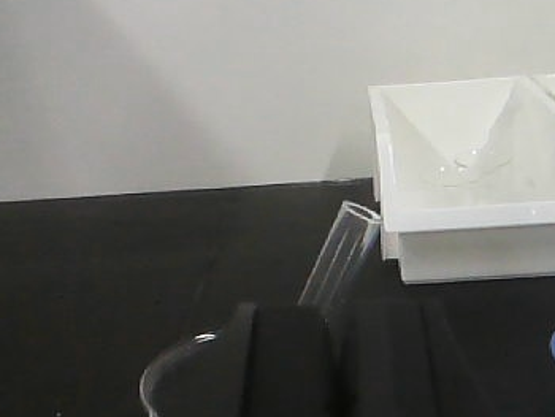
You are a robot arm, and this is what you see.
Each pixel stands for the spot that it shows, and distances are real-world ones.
Can you estimate how far the point at (544, 267) is from the point at (276, 38)? Tell me briefly.
=> About 36.9 centimetres apart.
I want to know how far the point at (493, 35) is from the camera. Tell me briefly.
=> It's about 77.5 centimetres away.
What's the distance to the point at (509, 137) from the camera position? Tell me briefly.
=> Close to 71.3 centimetres.
